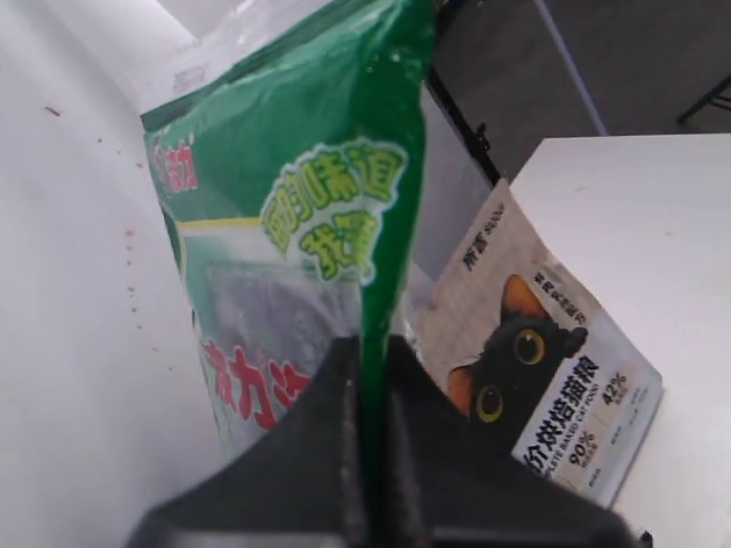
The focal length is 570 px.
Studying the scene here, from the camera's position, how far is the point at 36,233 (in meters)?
0.62

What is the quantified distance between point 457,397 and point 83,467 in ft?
1.66

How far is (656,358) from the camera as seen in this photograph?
19.63 inches

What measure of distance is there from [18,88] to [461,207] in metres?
0.67

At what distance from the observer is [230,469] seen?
7.0 centimetres

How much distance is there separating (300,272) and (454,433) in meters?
0.06

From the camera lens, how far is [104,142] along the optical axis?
0.64 metres

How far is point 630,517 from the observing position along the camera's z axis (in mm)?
433

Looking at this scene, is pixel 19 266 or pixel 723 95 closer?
pixel 19 266

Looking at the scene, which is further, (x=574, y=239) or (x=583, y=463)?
(x=574, y=239)

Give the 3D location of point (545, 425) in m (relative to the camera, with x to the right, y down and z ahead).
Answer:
(0.131, 0.110, 0.424)

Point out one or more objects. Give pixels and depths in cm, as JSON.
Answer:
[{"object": "snack bag", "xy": [303, 216], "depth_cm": 12.2}]

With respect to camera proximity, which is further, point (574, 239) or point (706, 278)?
point (574, 239)

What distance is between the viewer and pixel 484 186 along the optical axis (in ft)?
3.38

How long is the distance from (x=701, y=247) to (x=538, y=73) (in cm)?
232.3

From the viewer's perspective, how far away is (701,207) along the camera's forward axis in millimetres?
567

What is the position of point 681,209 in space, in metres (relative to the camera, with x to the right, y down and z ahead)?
(0.318, -0.065, 0.579)

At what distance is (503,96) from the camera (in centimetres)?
269.2
